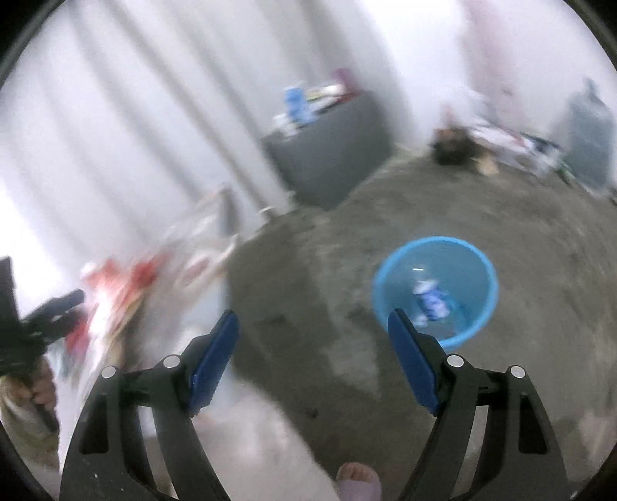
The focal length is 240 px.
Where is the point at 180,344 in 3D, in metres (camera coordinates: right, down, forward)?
(-0.155, 0.106, 0.228)

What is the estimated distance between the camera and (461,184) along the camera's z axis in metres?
0.828

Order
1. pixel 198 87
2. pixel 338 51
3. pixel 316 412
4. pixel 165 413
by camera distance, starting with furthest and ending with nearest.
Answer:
pixel 338 51 → pixel 198 87 → pixel 316 412 → pixel 165 413

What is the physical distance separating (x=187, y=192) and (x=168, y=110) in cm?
47.1

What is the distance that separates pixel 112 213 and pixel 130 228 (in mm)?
151

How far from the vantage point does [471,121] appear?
34.79 inches

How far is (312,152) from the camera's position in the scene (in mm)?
944

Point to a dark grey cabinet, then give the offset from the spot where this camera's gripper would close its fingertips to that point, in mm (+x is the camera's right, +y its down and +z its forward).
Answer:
(328, 154), offset (60, -474, 858)

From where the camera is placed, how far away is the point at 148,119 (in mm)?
815

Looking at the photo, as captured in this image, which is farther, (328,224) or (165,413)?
(328,224)

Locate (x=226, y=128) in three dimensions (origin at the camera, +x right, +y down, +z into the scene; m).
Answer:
(-0.420, -0.598, 0.967)

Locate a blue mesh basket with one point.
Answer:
(482, 270)

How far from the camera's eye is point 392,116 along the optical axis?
1.069m

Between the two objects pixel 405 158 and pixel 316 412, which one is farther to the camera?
pixel 405 158

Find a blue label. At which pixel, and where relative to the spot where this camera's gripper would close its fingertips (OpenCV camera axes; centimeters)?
(430,301), offset (25.9, 7.1, 35.0)

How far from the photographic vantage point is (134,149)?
2.923ft

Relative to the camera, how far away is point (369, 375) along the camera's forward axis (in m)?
0.555

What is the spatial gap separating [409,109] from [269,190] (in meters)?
0.850

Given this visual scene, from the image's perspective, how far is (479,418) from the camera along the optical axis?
33.7 cm

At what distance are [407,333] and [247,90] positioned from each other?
49.81 inches
